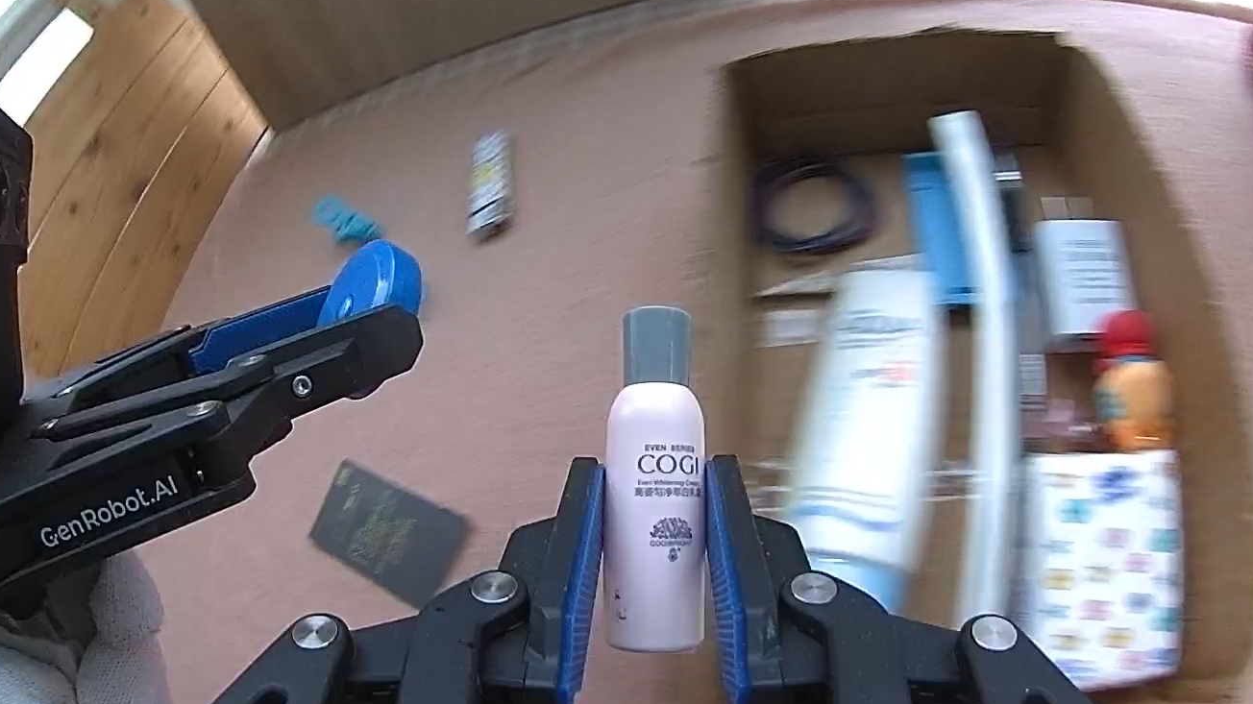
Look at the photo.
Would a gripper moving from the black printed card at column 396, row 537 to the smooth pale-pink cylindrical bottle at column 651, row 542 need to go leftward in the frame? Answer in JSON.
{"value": "no"}

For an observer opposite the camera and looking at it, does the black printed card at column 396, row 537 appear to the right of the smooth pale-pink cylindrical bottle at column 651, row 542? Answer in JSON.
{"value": "yes"}

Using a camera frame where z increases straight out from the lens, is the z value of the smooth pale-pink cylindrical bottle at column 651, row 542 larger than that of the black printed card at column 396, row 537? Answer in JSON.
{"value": "no"}

